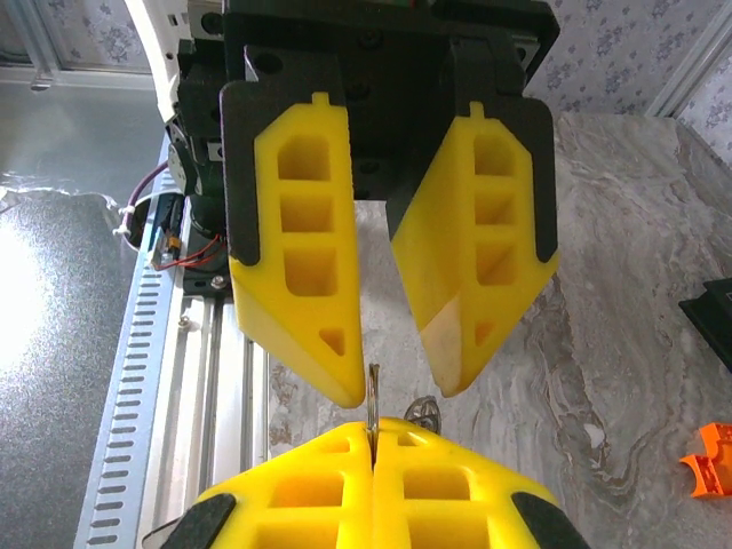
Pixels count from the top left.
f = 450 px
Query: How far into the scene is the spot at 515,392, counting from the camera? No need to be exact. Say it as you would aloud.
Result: Forty-two centimetres
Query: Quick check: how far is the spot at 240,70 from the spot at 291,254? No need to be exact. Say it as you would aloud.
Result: Five centimetres
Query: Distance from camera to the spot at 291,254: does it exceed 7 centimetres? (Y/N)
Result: Y
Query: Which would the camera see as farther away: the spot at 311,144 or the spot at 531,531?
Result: The spot at 311,144
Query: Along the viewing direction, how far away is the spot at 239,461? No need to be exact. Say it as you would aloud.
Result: Thirty-five centimetres
